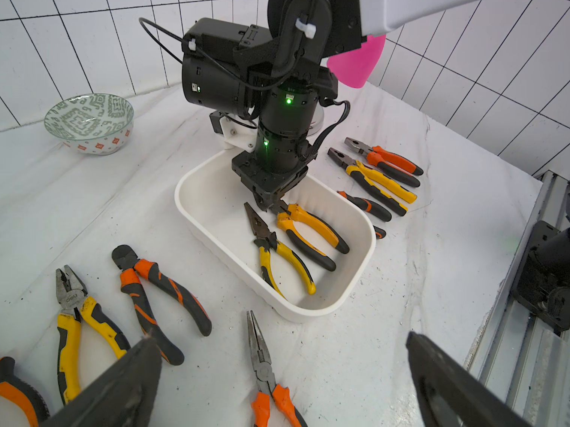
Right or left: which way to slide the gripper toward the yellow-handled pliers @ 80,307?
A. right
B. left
B.
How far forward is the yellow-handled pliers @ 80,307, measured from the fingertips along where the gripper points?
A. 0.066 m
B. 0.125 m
B.
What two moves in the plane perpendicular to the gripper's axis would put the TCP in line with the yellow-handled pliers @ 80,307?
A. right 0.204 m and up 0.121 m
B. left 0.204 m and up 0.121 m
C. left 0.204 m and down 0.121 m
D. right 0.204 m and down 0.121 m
C.
